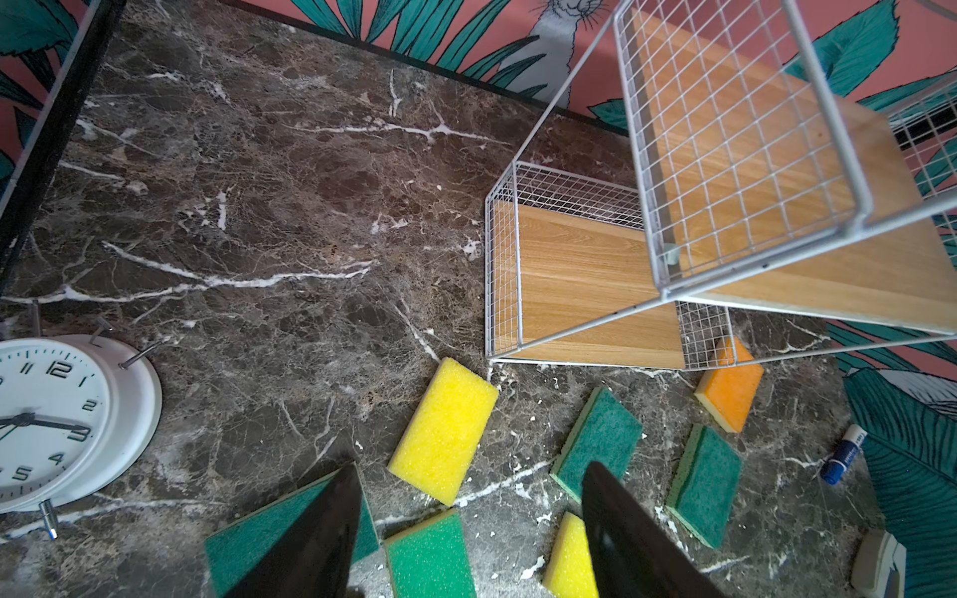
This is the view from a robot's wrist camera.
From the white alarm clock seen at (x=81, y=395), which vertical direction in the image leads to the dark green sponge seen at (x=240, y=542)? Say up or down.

down

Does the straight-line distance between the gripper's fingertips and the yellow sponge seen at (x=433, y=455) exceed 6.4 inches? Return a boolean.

true

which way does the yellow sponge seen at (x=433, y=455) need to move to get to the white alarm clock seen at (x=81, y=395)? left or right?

left

